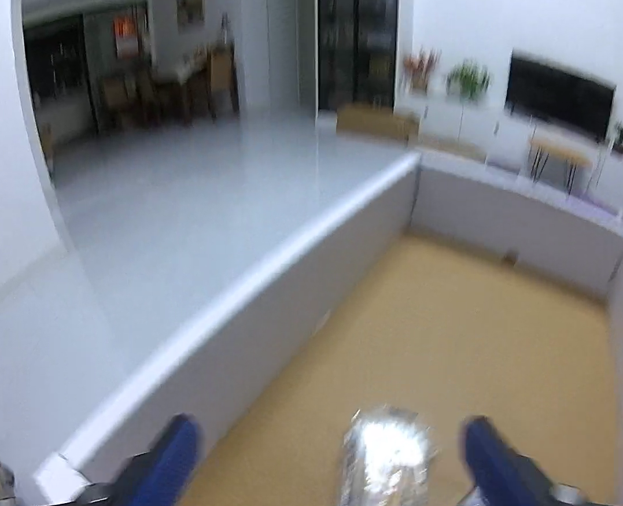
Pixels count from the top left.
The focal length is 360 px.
1. Please tell me the depth of the spot at pixel x=579, y=468 as seen from the camera. Use centimeters.
17.1 cm.
2. What depth does the camera see the spot at pixel x=446, y=466 at, in centimeters?
19.4 cm.
3. Depth estimate for the spot at pixel x=574, y=444, please. Use centimeters.
18.9 cm.
4. Of the spot at pixel x=544, y=323 and the spot at pixel x=614, y=412, is the latter farther from the camera? (Y/N)
N.
